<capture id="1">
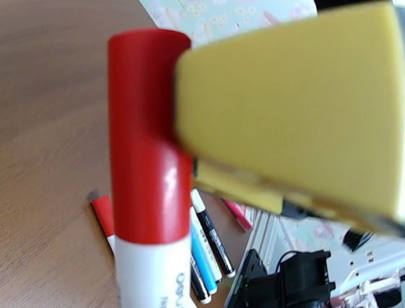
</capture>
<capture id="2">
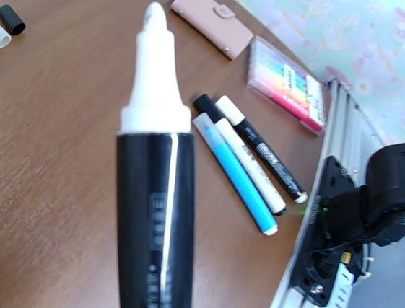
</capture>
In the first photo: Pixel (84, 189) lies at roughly 0.28 m from the camera.
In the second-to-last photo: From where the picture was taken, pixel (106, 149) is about 0.33 m away.
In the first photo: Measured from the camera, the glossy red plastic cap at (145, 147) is 0.04 m away.
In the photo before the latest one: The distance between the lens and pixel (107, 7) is 0.45 m.
